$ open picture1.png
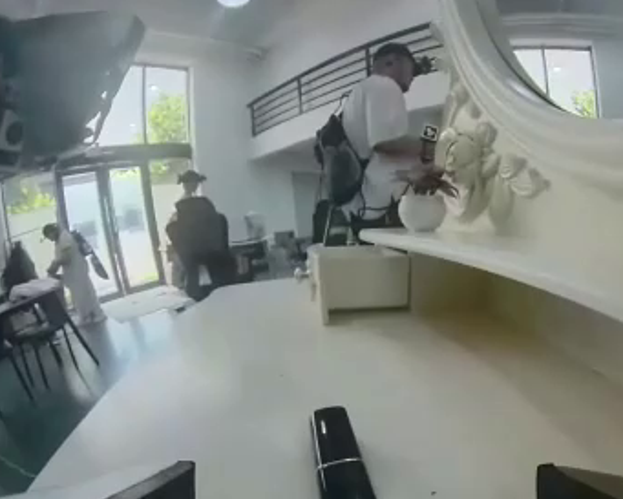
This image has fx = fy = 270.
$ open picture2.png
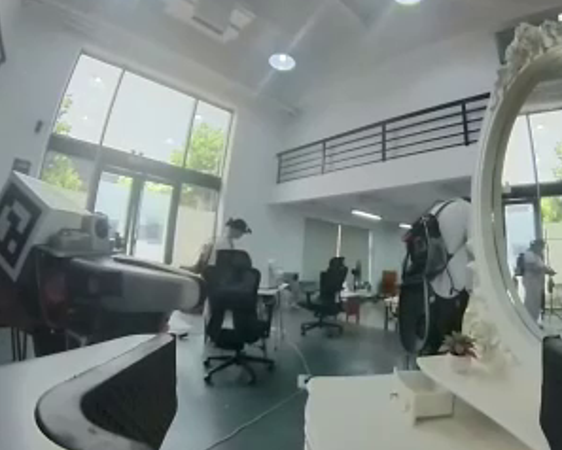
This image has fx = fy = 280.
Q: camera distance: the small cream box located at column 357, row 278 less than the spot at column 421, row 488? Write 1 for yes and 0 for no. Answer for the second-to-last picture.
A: 0
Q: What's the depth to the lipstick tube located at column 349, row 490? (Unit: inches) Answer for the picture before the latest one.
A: 3.0 inches
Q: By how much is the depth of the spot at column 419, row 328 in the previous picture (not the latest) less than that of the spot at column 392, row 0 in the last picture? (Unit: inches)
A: 121.9 inches
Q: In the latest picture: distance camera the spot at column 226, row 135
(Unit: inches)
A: 218.2 inches
